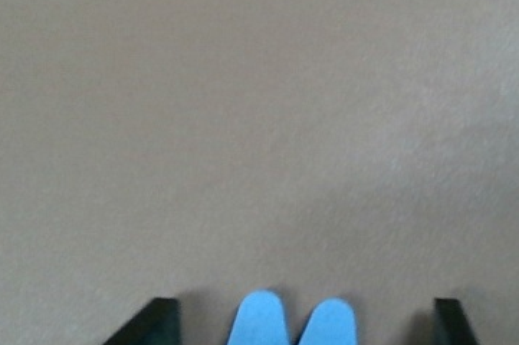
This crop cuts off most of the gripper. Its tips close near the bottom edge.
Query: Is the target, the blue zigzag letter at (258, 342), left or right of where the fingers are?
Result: Left.
